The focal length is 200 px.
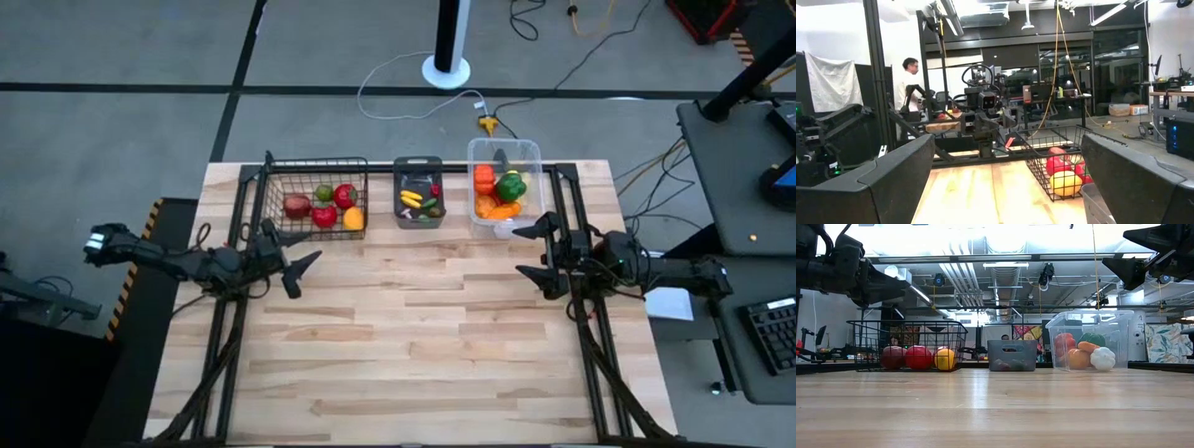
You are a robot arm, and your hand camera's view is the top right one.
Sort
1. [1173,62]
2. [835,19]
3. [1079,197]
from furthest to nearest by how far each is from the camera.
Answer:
[1173,62]
[835,19]
[1079,197]

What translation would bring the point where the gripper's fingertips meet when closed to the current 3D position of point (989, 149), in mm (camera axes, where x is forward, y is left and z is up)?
(658, 30, -127)

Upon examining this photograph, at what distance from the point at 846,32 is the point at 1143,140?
5.139 m

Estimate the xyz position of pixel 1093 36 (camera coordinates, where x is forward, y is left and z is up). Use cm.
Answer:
(474.6, -233.5, 174.9)

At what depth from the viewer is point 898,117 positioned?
0.729 m

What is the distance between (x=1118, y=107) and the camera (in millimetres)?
4928

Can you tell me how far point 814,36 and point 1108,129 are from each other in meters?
5.402

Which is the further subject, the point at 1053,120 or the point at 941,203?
the point at 1053,120

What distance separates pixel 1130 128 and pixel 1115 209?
4812mm

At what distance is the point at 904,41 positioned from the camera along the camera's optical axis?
3.701 m

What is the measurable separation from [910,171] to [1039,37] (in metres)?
4.953

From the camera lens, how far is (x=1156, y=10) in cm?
450.6

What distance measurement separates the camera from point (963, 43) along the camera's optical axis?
4.517 metres

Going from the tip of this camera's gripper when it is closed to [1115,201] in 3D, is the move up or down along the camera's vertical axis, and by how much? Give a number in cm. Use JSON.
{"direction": "down", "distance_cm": 1.9}

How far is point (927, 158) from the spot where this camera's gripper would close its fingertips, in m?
0.044

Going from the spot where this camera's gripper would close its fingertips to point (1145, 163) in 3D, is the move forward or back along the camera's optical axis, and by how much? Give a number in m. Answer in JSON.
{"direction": "back", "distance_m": 0.038}

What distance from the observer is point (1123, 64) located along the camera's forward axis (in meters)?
4.843

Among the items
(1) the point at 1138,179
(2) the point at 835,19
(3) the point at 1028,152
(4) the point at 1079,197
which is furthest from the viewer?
(2) the point at 835,19

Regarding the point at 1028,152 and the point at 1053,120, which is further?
the point at 1053,120

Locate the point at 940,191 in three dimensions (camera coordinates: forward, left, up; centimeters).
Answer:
(58.0, 15.6, -23.1)

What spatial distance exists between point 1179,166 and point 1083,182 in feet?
8.978

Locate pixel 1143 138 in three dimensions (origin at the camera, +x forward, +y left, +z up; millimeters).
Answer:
(3480, -2579, -478)

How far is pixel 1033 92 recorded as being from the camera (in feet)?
13.571

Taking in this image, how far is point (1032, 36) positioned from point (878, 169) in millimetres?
4931

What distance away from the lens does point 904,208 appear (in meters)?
0.078

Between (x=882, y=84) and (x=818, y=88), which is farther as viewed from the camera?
(x=818, y=88)

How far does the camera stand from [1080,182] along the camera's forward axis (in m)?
0.490
